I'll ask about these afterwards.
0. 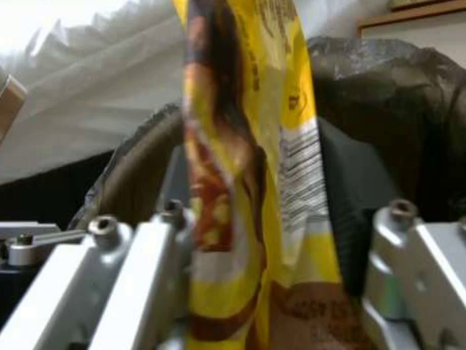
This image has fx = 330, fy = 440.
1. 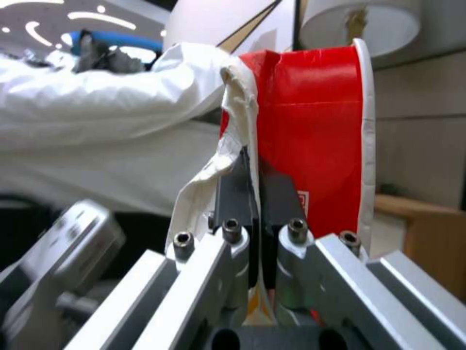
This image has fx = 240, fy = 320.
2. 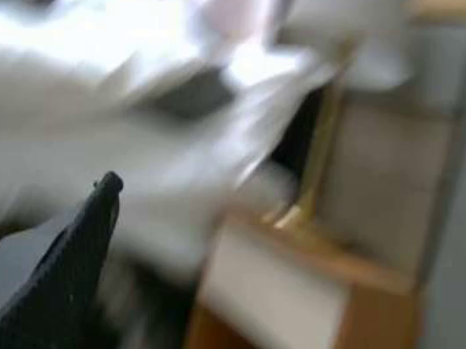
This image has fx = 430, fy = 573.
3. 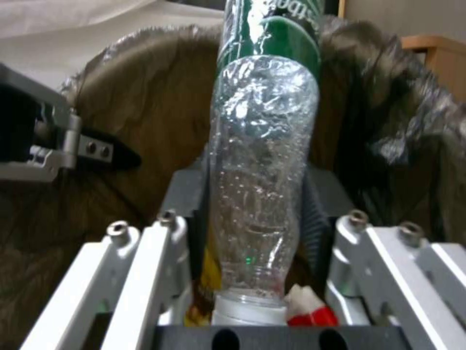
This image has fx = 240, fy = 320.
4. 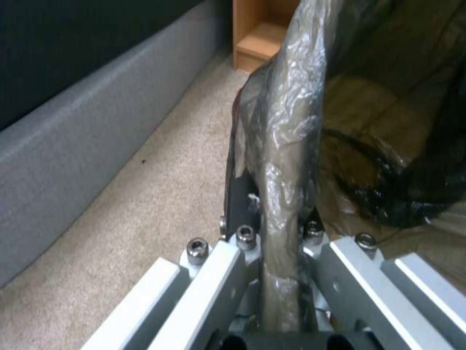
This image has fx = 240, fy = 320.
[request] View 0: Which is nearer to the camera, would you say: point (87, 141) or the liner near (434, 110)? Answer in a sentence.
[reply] Pretty sure it's the liner near (434, 110).
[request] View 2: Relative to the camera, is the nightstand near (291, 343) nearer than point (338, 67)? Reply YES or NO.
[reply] YES
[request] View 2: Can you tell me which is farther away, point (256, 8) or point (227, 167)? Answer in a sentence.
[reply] The farther one is point (256, 8).
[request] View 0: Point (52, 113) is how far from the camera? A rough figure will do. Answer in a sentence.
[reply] It's roughly 557 mm from the lens.
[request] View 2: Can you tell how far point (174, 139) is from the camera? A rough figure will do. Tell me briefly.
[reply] Looks like 973 mm.
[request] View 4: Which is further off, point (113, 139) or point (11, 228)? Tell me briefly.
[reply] point (113, 139)
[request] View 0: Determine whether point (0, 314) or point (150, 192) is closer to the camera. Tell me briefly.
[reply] Should be point (0, 314).
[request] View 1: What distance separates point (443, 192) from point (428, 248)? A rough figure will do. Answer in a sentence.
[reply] I'd say 259 mm.
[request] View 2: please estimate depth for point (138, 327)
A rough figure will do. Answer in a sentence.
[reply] I'd say 1007 mm.
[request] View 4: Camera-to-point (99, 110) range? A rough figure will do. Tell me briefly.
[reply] 476 mm, roughly.
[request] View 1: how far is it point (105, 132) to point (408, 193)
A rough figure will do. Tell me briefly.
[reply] Estimated: 843 mm.
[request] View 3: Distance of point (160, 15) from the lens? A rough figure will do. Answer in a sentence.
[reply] The depth is 530 mm.
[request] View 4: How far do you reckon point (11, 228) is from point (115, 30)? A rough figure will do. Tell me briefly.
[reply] Looks like 325 mm.
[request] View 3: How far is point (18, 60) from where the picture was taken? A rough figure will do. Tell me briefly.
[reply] Maybe 413 mm.
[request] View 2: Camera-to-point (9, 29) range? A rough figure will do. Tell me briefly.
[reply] 730 mm, roughly.
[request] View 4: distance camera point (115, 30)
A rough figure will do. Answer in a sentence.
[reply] It's roughly 468 mm from the lens.
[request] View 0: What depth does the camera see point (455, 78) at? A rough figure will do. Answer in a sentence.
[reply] The camera is 141 mm from point (455, 78).
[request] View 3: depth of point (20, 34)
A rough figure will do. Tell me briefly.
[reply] Around 402 mm.
